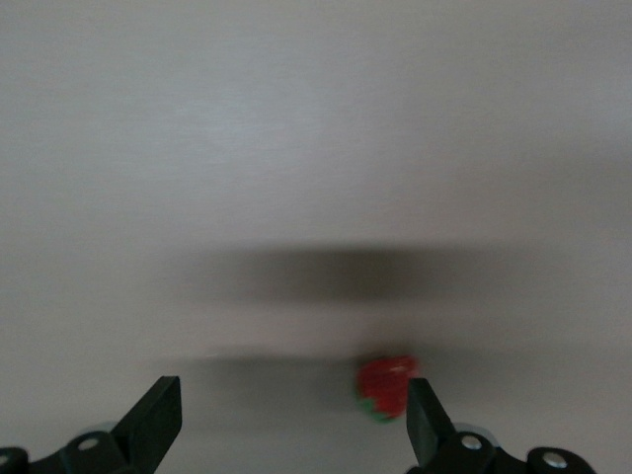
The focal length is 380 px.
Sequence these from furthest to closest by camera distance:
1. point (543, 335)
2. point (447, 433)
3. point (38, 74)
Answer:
point (543, 335), point (38, 74), point (447, 433)

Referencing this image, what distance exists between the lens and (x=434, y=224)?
0.20 metres

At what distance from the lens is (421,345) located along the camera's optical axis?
212mm

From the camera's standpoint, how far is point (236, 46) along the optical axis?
0.19 meters

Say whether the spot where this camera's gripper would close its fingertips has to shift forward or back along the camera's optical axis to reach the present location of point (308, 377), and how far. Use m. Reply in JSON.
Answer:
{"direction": "forward", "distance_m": 0.049}

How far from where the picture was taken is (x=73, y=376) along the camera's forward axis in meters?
0.21

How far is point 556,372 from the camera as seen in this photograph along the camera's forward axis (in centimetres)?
21.5

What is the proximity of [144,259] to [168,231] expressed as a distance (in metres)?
0.02

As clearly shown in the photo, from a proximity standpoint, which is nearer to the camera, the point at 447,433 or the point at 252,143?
the point at 447,433

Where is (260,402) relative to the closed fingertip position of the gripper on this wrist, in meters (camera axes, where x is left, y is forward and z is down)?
(0.023, 0.050, 0.028)

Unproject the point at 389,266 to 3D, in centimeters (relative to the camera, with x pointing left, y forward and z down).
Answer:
(-3.8, 20.6, 1.3)

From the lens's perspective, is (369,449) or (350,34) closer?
(350,34)

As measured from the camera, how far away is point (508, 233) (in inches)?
8.09

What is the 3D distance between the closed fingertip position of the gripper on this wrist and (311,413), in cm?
6.2

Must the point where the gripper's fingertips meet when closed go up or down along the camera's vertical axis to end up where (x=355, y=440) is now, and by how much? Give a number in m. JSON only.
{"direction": "down", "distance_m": 0.052}

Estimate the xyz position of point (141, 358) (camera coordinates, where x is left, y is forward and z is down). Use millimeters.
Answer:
(98, 210, 65)

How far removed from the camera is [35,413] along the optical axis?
0.21 metres

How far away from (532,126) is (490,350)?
0.403ft

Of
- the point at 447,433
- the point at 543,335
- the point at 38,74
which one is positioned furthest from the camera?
the point at 543,335

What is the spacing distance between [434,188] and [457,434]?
0.416ft

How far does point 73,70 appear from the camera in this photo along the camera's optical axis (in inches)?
7.53

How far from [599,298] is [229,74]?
0.23 metres

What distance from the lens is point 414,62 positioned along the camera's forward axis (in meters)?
0.19

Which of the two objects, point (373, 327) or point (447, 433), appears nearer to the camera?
point (447, 433)

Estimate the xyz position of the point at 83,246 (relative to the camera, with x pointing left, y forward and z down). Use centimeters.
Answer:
(12.5, 20.2, 0.3)

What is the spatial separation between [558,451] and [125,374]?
8.03 inches

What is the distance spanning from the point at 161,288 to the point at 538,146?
21.4 centimetres
